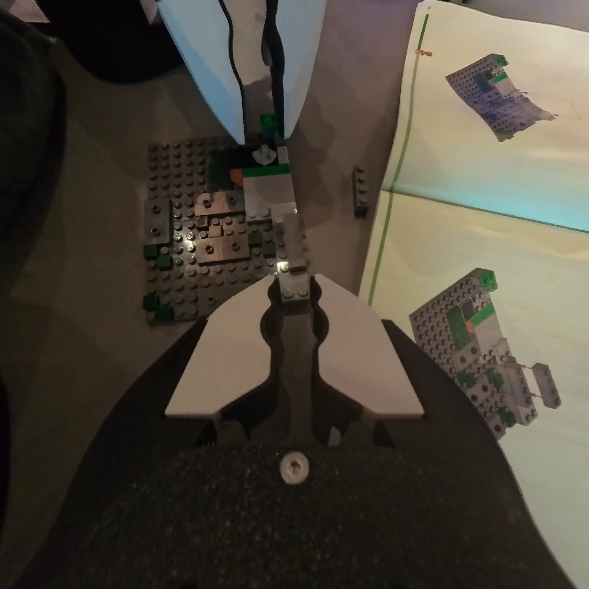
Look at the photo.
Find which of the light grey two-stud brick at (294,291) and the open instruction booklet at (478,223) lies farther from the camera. The open instruction booklet.
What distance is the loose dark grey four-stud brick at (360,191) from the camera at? The loose dark grey four-stud brick at (360,191) sits about 15.7 cm away.
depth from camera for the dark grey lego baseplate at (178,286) That's 14.8 cm.
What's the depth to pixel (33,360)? Maybe 14.2 cm.
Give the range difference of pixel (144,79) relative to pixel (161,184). Something like 2.8 cm.
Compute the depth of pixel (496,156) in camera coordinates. I'd estimate 15.3 cm.
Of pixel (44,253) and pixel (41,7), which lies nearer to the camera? It looks like pixel (44,253) is nearer.
